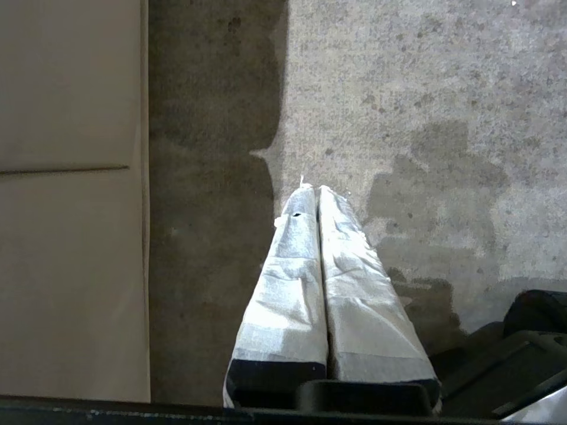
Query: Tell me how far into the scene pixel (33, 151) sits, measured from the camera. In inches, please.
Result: 8.0 inches
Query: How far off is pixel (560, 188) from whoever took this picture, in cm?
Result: 51.0 centimetres
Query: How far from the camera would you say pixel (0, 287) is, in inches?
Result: 7.1 inches
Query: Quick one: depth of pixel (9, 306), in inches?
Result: 7.3 inches
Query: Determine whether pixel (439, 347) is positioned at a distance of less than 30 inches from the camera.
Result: Yes
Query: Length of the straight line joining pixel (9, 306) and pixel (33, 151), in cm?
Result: 8.1 centimetres
